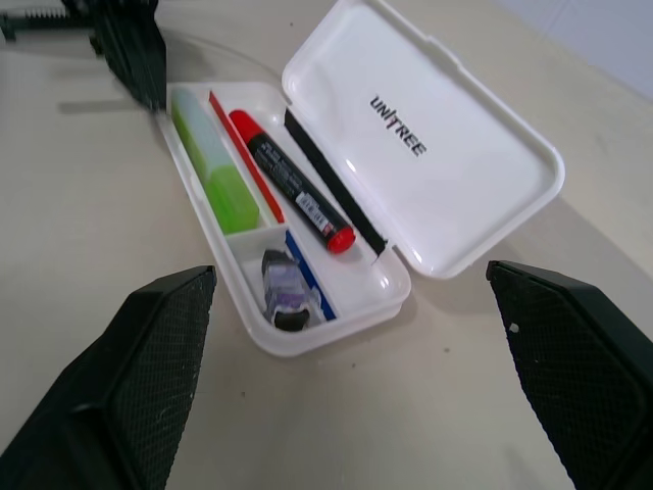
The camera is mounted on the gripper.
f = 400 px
### depth of the surface at <506, 163>
A rough figure will do.
Close to 9 inches.

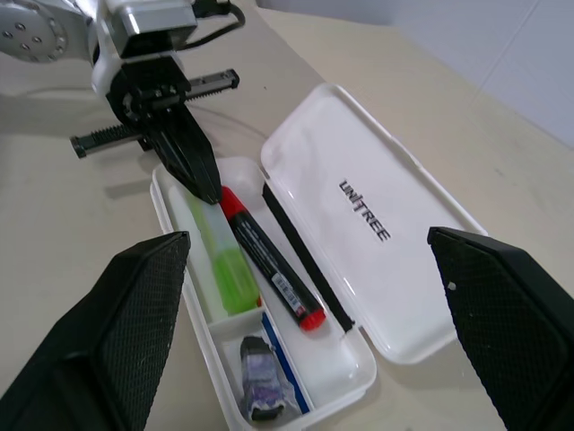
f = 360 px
### depth of the surface at <210, 89>
A rough figure will do.
Close to 11 inches.

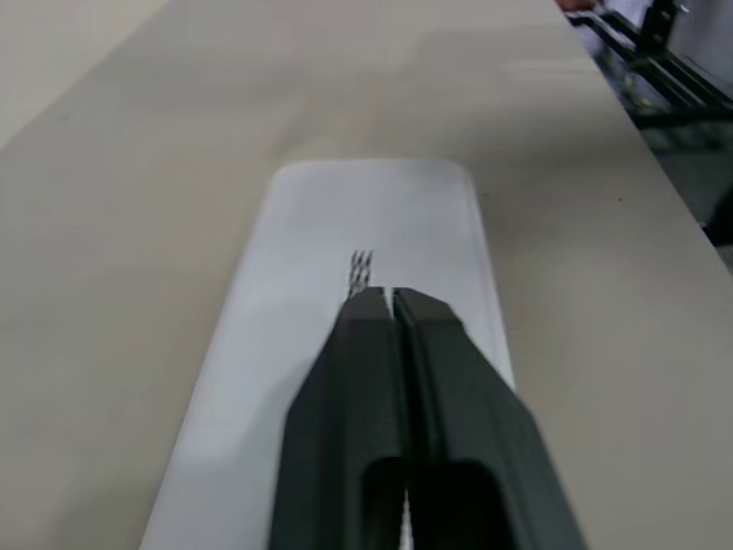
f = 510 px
### depth of the surface at <310, 108>
A rough figure will do.
Close to 14 inches.

